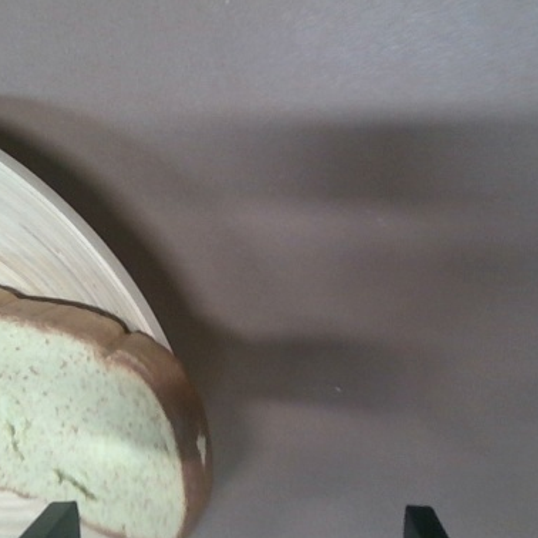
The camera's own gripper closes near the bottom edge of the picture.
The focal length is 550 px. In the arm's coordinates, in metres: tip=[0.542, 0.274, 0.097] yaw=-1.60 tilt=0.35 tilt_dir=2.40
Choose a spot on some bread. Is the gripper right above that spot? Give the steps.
Bread: at (86, 409)
Where the gripper would land: (309, 366)
Offset right in the picture ≈ -0.085 m
Offset up in the picture ≈ -0.003 m
Picture right, in the arm's axes = (cos(yaw), sin(yaw)) = (cos(-1.60), sin(-1.60)) = (-0.029, -1.000)
Picture up, in the arm's axes = (-sin(yaw), cos(yaw)) = (1.000, -0.029)
Move = offset right · picture right + offset up · picture up = -0.085 · (-0.029, -1.000) + (-0.003) · (1.000, -0.029) = (-0.001, 0.085) m
Target = tip + move = (0.542, 0.274) + (-0.001, 0.085) = (0.541, 0.359) m
Distance to move = √((-0.001)² + 0.085²) = 0.085 m
Lined up (within 0.02 m)? 0.085 ≥ 0.02, so no
